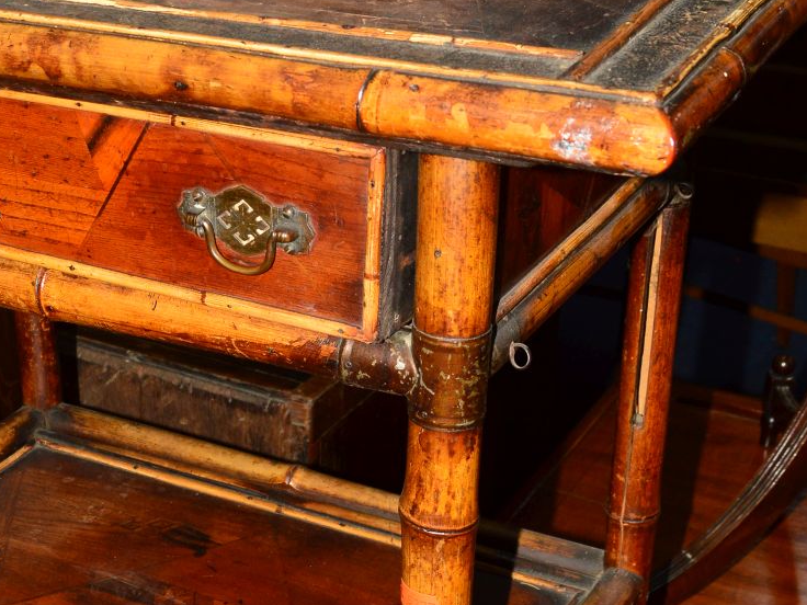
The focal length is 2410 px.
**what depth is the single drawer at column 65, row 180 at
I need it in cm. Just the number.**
131.4

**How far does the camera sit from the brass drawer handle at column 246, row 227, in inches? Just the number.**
49.5

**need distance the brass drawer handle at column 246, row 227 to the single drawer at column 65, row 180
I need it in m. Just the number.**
0.116

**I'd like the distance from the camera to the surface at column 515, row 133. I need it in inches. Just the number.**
44.5

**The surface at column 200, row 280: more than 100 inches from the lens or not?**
nope

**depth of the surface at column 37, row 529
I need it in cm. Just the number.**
175.7

